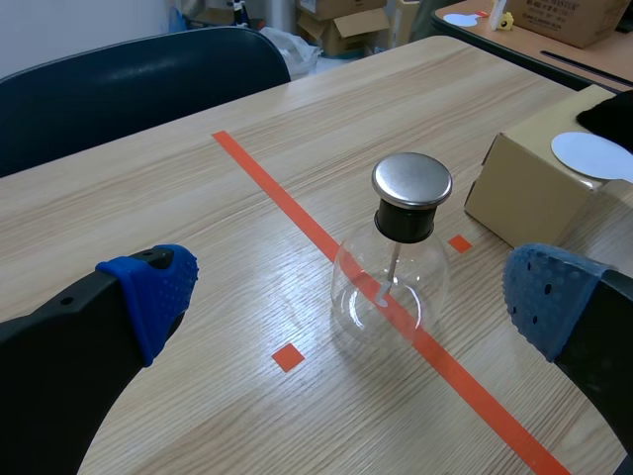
- estimated depth of the spot at pixel (68,227): 16 inches
- the spot at pixel (95,233) depth from viewpoint: 16 inches
- viewer distance to the spot at pixel (279,145): 20 inches
- which farther the spot at pixel (614,24) vs the spot at pixel (296,52): the spot at pixel (296,52)
- the spot at pixel (112,65) depth (from camera): 20 inches
- viewer distance to the spot at pixel (135,119): 21 inches
